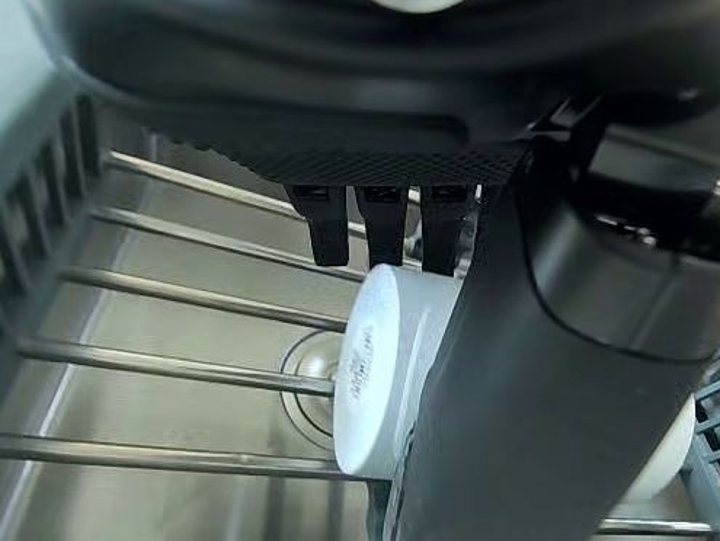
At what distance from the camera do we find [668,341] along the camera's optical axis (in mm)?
58

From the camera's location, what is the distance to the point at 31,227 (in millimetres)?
165

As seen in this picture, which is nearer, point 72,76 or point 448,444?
point 72,76

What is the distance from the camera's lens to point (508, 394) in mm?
72

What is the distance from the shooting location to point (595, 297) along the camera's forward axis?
5.8 centimetres

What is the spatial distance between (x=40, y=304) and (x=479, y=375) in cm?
17.1

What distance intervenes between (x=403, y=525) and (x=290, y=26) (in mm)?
113

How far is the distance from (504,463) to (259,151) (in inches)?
2.77

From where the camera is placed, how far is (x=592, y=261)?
5.7cm

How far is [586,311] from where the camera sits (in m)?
0.059

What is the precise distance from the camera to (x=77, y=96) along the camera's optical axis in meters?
0.164

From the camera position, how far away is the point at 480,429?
3.10 inches

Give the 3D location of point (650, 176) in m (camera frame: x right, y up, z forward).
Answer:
(0.041, 0.013, 0.058)

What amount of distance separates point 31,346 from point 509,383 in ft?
0.563

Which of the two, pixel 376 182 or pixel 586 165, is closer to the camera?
pixel 586 165

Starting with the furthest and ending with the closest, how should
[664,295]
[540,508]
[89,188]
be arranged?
[89,188]
[540,508]
[664,295]

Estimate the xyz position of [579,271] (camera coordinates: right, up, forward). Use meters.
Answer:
(0.031, 0.000, 0.058)

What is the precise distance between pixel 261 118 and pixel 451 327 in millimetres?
52

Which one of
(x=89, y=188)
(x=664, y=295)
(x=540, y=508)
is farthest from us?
(x=89, y=188)

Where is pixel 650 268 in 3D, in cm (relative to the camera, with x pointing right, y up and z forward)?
(3.9, 0.0, 5.4)

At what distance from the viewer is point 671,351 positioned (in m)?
0.059

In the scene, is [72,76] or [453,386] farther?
[453,386]

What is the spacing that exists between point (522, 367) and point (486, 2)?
2.03 inches
